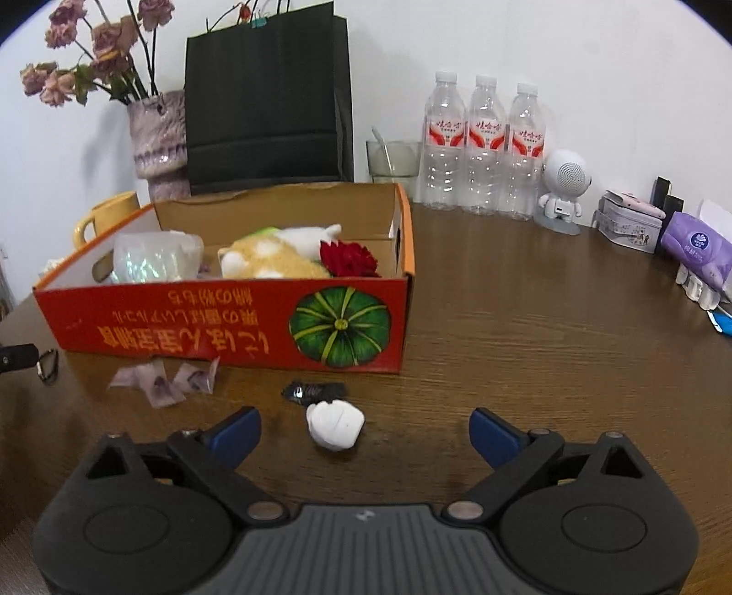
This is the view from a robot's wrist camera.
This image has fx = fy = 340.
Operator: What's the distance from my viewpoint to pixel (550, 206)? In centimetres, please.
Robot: 46.3 cm
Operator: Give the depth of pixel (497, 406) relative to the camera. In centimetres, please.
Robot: 19.5 cm
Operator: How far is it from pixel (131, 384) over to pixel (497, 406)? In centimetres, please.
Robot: 25.2 cm
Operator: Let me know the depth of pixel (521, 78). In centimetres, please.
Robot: 38.5 cm
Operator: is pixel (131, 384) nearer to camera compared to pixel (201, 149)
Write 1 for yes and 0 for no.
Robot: 1
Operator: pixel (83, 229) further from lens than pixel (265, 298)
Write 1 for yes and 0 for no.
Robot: 1
